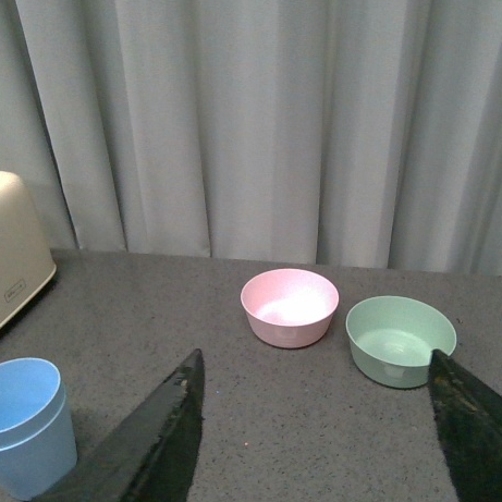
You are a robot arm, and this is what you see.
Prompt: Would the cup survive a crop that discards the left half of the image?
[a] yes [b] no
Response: b

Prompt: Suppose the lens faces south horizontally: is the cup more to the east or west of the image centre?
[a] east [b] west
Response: a

